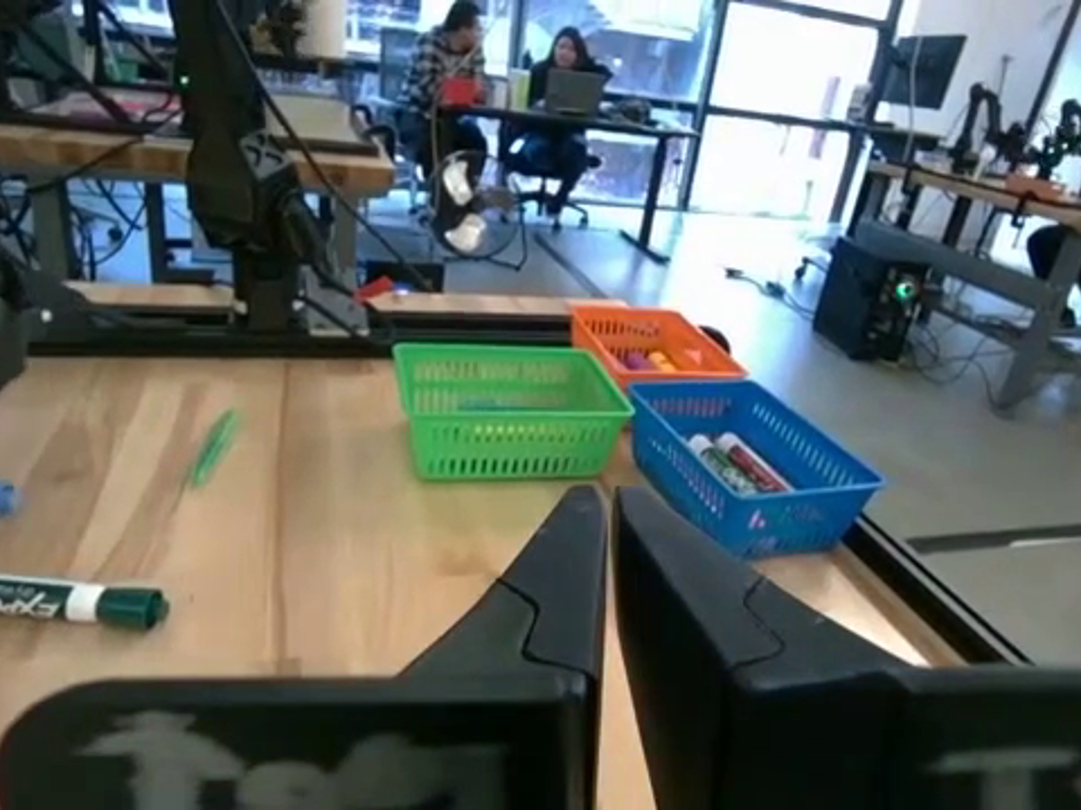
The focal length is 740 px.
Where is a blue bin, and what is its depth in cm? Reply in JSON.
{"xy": [771, 525], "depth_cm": 42.8}
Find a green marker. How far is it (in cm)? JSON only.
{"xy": [221, 437], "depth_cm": 49.0}
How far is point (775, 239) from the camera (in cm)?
484.4
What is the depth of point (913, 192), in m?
3.670
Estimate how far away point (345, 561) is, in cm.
39.9
